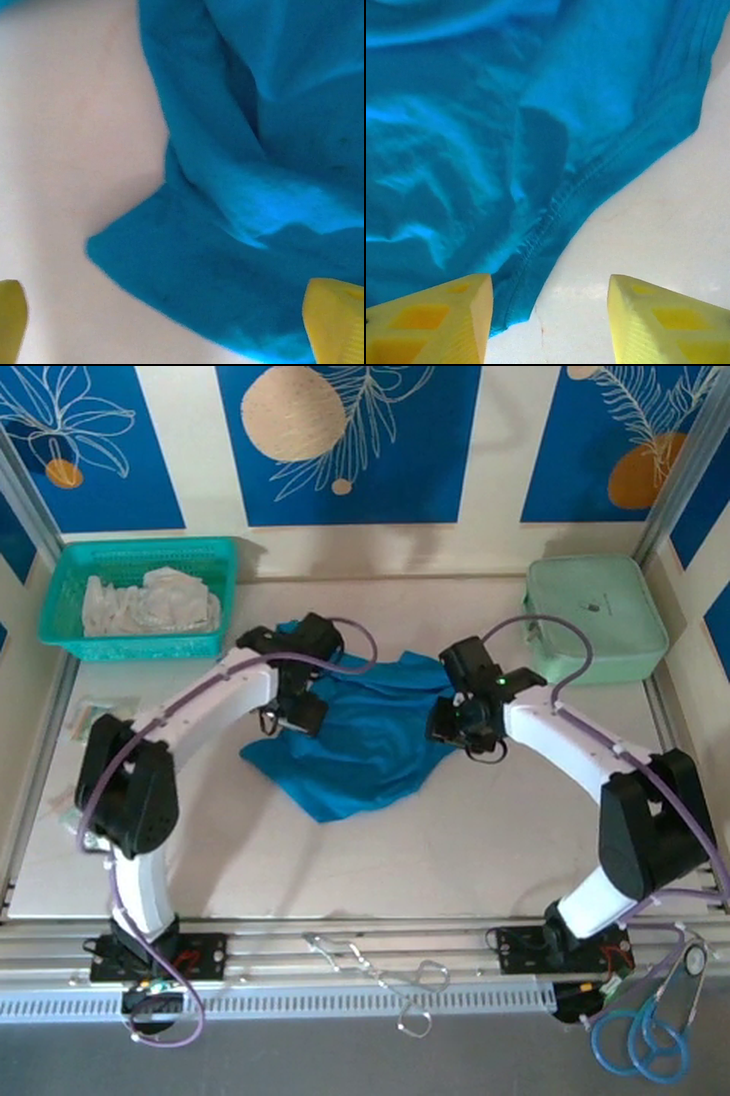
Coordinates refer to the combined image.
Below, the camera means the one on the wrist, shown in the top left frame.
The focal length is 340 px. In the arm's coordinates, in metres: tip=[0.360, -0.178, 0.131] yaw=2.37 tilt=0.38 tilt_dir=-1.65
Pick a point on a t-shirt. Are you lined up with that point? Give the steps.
T-shirt: at (227, 258)
Where the gripper would land: (209, 204)
Gap right in the image ≈ 0.011 m
Gap up in the image ≈ -0.033 m
Image right, in the arm's axes = (cos(yaw), sin(yaw)) = (cos(2.37), sin(2.37)) = (-0.717, 0.697)
Image up, in the arm's axes = (-sin(yaw), cos(yaw)) = (-0.697, -0.717)
Move = gap right * image right + gap up * image up = 0.011 * (-0.717, 0.697) + (-0.033) * (-0.697, -0.717) = (0.015, 0.031) m
New position = tip + move = (0.360, -0.178) + (0.015, 0.031) = (0.375, -0.147) m
Length of the move = sqrt(0.015^2 + 0.031^2) = 0.034 m
Lined up (within 0.02 m)? 0.034 >= 0.02, so no
